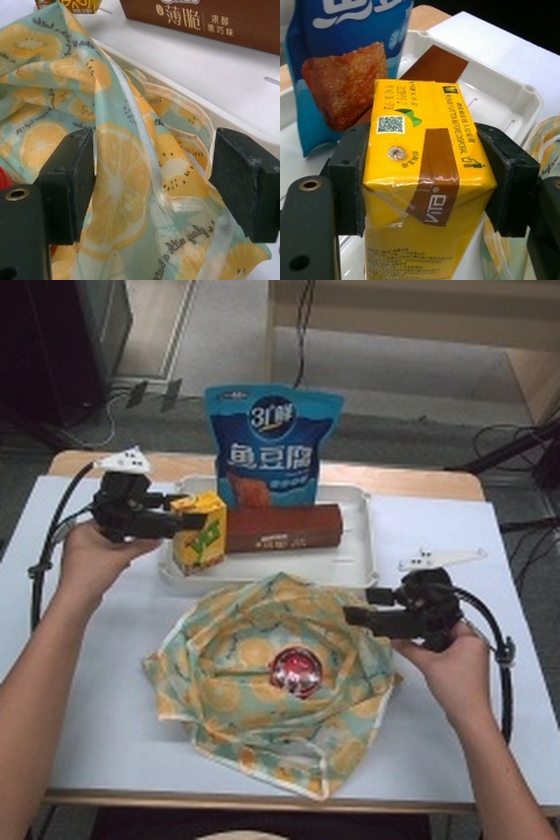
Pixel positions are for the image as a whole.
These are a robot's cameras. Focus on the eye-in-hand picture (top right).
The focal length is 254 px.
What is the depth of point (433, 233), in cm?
9.3
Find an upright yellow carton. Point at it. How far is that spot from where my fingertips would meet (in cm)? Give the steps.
Where the fingertips would meet: at (418, 154), depth ≈ 11.2 cm
Upright yellow carton: at (425, 175), depth ≈ 7.9 cm
Ahead = object depth − fingertip depth = 7.9 − 11.2 = -3.3 cm
Right of the fingertips ≈ -0.1 cm
Down from the fingertips ≈ 0.5 cm
Distance = √(ahead² + right² + down²) = √((-3.3)² + (-0.1)² + 0.5²) = 3.3 cm
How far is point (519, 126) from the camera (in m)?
0.312
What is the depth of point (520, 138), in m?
0.253
